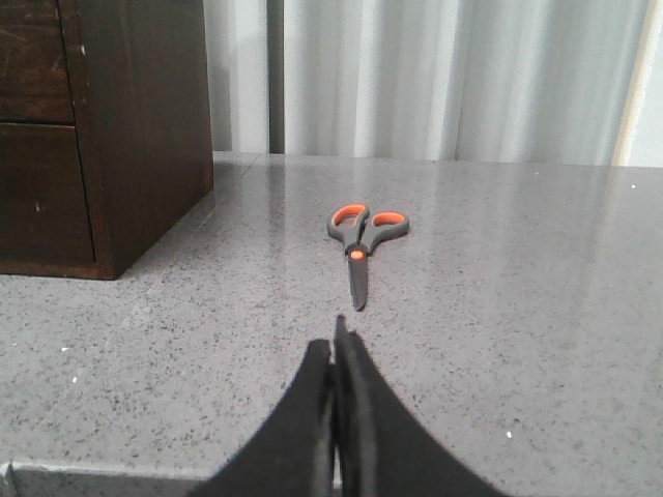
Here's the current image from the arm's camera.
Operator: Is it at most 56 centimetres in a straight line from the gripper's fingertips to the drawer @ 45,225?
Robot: Yes
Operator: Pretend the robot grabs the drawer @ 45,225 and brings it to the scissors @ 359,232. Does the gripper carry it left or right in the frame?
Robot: right
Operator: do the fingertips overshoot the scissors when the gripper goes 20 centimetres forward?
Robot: No
